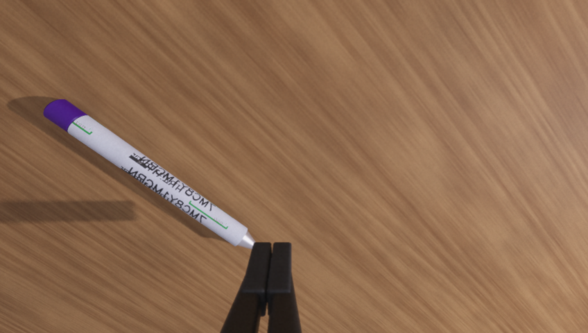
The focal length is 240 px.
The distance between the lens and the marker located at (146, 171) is 13.4 cm.
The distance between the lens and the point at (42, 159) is 14.3 cm.
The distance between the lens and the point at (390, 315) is 18.6 cm.
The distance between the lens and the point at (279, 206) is 15.5 cm.
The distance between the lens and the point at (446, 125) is 14.1 cm.
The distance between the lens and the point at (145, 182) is 13.5 cm.
